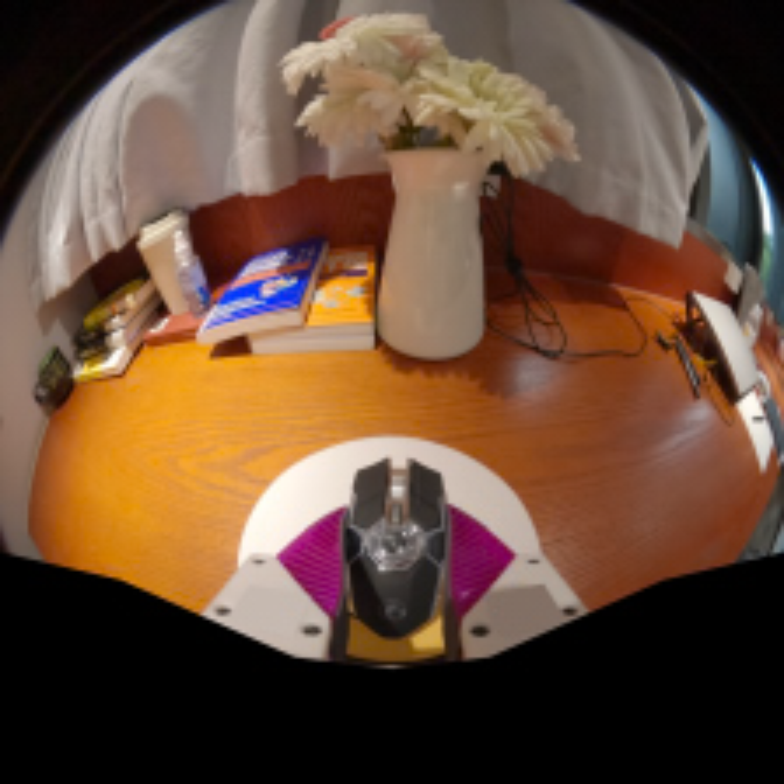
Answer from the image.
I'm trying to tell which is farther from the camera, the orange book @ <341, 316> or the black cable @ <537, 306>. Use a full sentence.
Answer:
As for the orange book @ <341, 316> and the black cable @ <537, 306>, the farther away is the black cable.
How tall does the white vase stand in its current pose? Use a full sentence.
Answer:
The white vase rises 8.3 inches from the work surface.
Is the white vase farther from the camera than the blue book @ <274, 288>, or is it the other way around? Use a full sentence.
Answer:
When the white vase and the blue book @ <274, 288> are compared by camera distance, the farther is the blue book.
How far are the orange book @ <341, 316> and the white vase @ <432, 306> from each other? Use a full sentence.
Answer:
A straight line from the orange book @ <341, 316> to the white vase @ <432, 306> would be 4.1 inches long.
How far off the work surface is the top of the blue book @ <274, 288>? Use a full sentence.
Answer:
Measured up from the work surface, the highest point of the blue book @ <274, 288> is at 2.5 inches.
